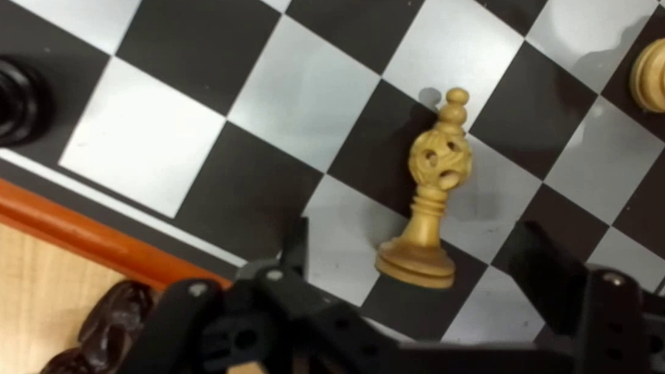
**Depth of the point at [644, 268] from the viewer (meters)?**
0.196 m

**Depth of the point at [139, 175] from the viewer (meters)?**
0.152 m

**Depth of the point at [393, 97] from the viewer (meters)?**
0.160 m

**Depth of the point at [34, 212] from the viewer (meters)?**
0.154 m

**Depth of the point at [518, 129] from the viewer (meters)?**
0.171 m

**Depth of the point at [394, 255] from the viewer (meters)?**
0.153 m

